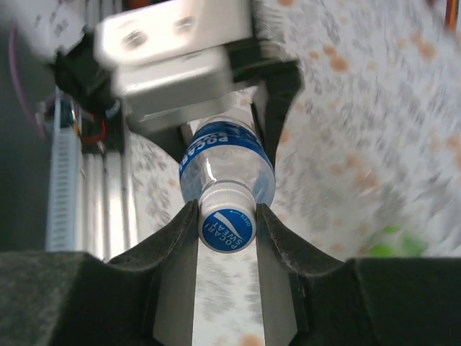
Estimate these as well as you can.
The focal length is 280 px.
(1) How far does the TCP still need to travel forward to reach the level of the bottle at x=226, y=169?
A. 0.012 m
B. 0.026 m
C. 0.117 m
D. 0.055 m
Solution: B
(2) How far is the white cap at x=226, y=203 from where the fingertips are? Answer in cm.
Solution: 1.6 cm
